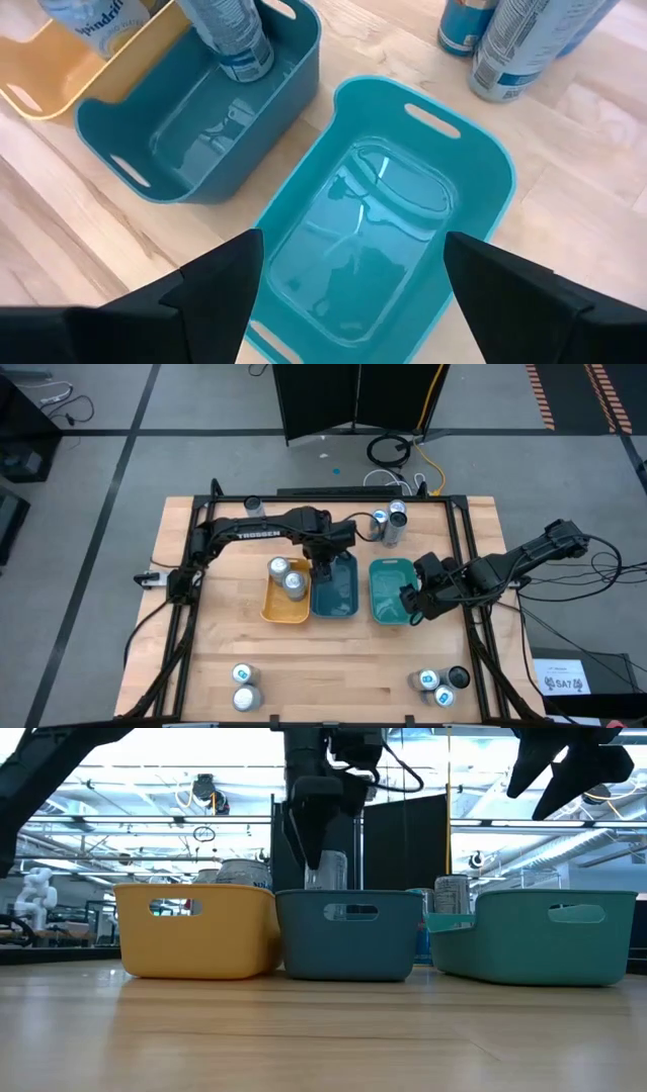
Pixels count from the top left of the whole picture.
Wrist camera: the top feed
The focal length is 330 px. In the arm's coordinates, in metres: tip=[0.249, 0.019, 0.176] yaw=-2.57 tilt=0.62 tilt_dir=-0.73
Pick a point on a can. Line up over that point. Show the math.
Can: pixel (231, 39)
Spot straight below the gripper: (377, 254)
Offset right in the image ≈ -0.112 m
Offset up in the image ≈ 0.174 m
Image right, in the arm's axes = (cos(yaw), sin(yaw)) = (cos(-2.57), sin(-2.57)) = (-0.841, -0.541)
Image up, in the arm's axes = (-sin(yaw), cos(yaw)) = (0.541, -0.841)
Move = offset right × image right + offset up × image up = -0.112 × (-0.841, -0.541) + 0.174 × (0.541, -0.841) = (0.188, -0.086) m
Target = tip + move = (0.249, 0.019) + (0.188, -0.086) = (0.437, -0.067) m
Length of the move = √(0.188² + (-0.086)²) = 0.207 m
Lined up already (within 0.02 m)? 0.207 ≥ 0.02, so no
